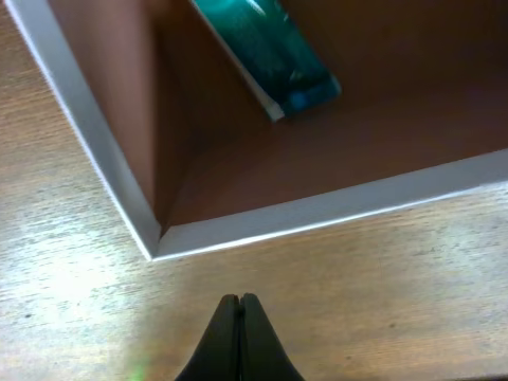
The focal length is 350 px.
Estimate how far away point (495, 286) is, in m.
0.202
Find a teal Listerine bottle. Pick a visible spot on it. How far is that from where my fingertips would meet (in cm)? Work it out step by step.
Where the fingertips would meet: at (239, 312), depth ≈ 9.5 cm
Teal Listerine bottle: at (292, 83), depth ≈ 15.4 cm
Ahead = object depth - fingertip depth = 15.4 - 9.5 = 5.9 cm
Right of the fingertips ≈ 2.3 cm
Down from the fingertips ≈ -8.2 cm
Total distance = √(ahead² + right² + down²) = √(5.9² + 2.3² + (-8.2)²) = 10.4 cm
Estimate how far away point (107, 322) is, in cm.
23.2
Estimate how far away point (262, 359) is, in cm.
6.1
